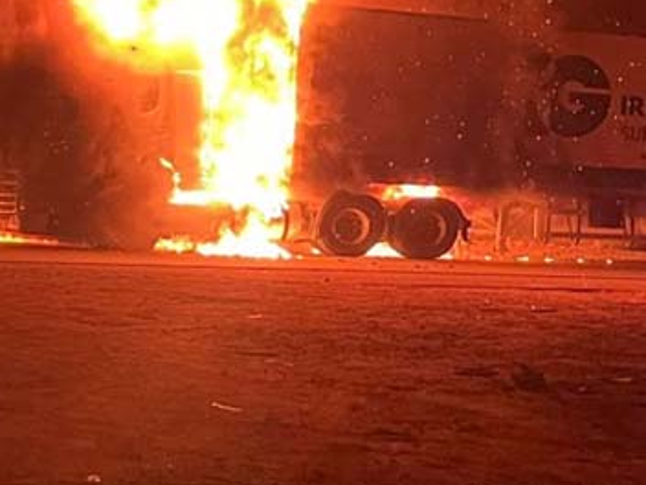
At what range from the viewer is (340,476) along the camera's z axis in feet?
28.2

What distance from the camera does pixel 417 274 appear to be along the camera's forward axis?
2214 cm

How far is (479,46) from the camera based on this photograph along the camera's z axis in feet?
88.4

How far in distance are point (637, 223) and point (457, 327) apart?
47.7 feet

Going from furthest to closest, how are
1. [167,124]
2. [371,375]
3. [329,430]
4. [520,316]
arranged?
[167,124]
[520,316]
[371,375]
[329,430]

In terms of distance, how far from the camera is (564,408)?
11.1 meters

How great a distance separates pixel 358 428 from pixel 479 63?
17602 millimetres

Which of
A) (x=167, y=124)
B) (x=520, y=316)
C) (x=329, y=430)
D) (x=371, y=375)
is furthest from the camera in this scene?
(x=167, y=124)

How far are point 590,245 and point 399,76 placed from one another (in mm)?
5399

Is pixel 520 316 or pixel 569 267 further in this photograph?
pixel 569 267

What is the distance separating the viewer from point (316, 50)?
2576 cm

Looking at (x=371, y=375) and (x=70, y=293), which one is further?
(x=70, y=293)

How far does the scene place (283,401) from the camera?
10.8 m

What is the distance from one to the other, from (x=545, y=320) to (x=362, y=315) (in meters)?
1.82

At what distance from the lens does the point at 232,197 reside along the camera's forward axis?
83.0 ft

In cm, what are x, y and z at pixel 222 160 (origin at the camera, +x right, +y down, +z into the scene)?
(-145, -120, 2523)

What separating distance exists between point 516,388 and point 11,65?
56.5 feet

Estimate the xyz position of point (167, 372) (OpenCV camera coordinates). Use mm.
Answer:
(-1047, 881, 11845)

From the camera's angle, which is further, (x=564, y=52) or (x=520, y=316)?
(x=564, y=52)

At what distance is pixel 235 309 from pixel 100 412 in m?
5.95

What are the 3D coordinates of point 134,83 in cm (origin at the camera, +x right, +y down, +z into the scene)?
(-271, -231, 2512)

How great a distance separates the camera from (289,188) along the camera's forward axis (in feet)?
84.8

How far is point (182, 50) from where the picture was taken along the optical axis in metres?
25.3
